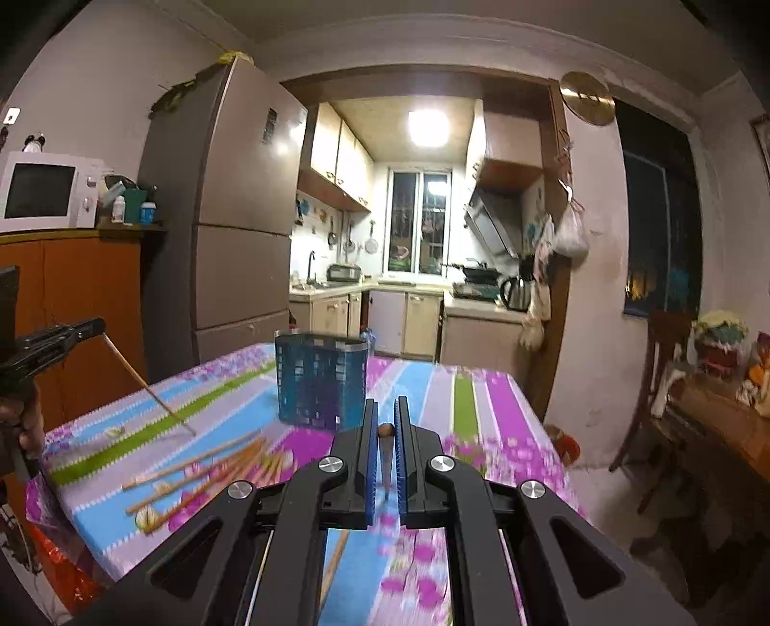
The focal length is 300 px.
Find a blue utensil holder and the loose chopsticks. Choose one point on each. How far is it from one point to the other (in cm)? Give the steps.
Blue utensil holder: pixel (320, 381), depth: about 41.4 cm
Loose chopsticks: pixel (202, 477), depth: about 27.8 cm
Gap in the image plane: about 16.7 cm
Depth gap = 41.4 - 27.8 = 13.6 cm
Distance = sqrt(gap in the image plane^2 + depth gap^2) = sqrt(16.7^2 + 13.6^2) = 21.5 cm
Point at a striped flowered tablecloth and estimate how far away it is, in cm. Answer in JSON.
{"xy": [432, 385], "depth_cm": 64.0}
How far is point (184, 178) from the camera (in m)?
0.77
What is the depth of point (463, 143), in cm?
247.8
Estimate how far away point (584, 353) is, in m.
1.20
